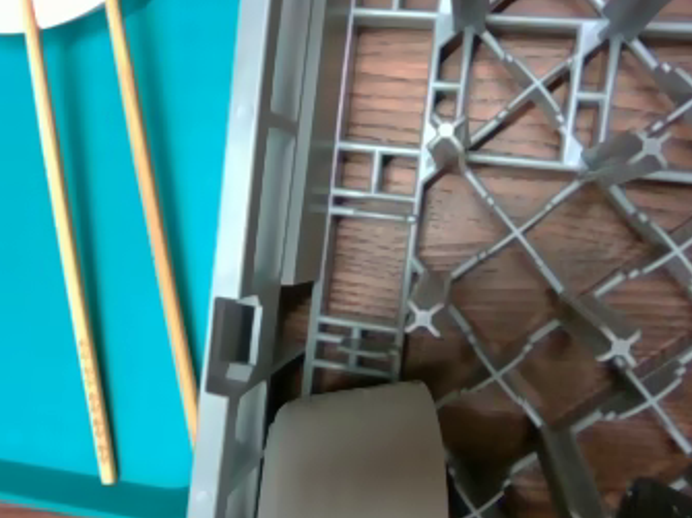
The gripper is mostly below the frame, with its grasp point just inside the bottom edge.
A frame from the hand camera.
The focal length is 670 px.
<question>What's the left-right separation from the fingertips to the white bowl near x=348, y=498, in inches? Positive means right.</question>
<answer>+0.6</answer>
<question>Given the gripper's current pointing direction, how far ahead of the fingertips is the white bowl near x=348, y=498, in inches?</question>
<answer>2.4</answer>
